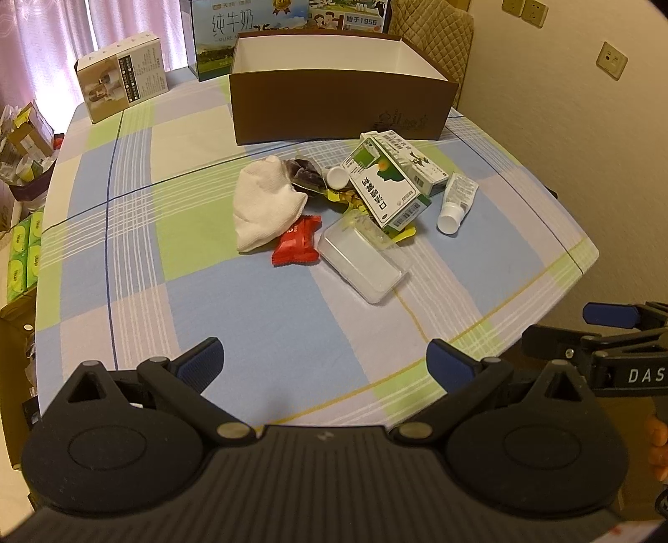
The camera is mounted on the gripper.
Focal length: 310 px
Query: Compare the depth of the point at 450,286 and the point at 302,144. Which is farther?
Result: point at 302,144
Query: Compare the depth of the point at 500,264 and the point at 388,370. Which is farther?
Result: point at 500,264
Query: Give me the depth of the point at 176,218. Measure in mm. Digits only.
Result: 352
Query: What distance is the point at 68,243 from the camera at? Measure in mm. Digits only.
Result: 315
Query: What's the distance from my viewpoint to the point at 292,171? Measure in mm. Digits only.
Result: 338
Query: From the point at 450,286, how far is the point at 176,218? Measure in mm. Digits only.
Result: 334
